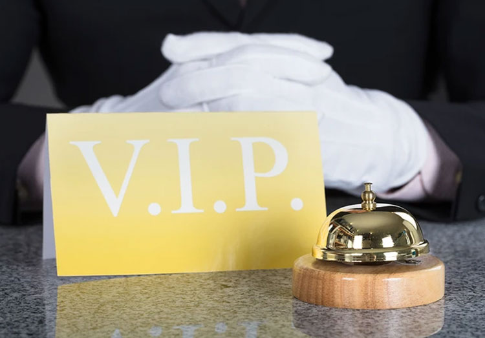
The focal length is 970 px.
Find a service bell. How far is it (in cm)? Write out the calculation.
Location: (370, 260)
Edge pixels: (293, 263), (438, 259)
Size in the image = √((438 - 293)² + (263 - 259)²) = 145 px
Actual size ≈ 7.8 cm
Depth = focal length · actual size / size in the image = 970 · 7.8 / 145 = 52.2 cm
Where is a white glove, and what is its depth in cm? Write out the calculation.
Location: (301, 87)
Edge pixels: (165, 39), (423, 159)
Size in the image = √((423 - 165)² + (159 - 39)²) = 285 px
Actual size ≈ 21.7 cm
Depth = focal length · actual size / size in the image = 970 · 21.7 / 285 = 73.9 cm
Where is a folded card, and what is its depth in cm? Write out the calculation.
Location: (182, 191)
Edge pixels: (46, 197), (321, 185)
Size in the image = √((321 - 46)² + (197 - 185)²) = 275 px
Actual size ≈ 17.2 cm
Depth = focal length · actual size / size in the image = 970 · 17.2 / 275 = 60.7 cm
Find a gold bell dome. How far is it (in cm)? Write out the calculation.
Location: (370, 233)
Edge pixels: (318, 236), (421, 232)
Size in the image = √((421 - 318)² + (236 - 232)²) = 103 px
Actual size ≈ 5.6 cm
Depth = focal length · actual size / size in the image = 970 · 5.6 / 103 = 52.7 cm
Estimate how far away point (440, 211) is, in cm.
81.5
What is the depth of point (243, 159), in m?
0.614
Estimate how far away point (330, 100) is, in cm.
75.9
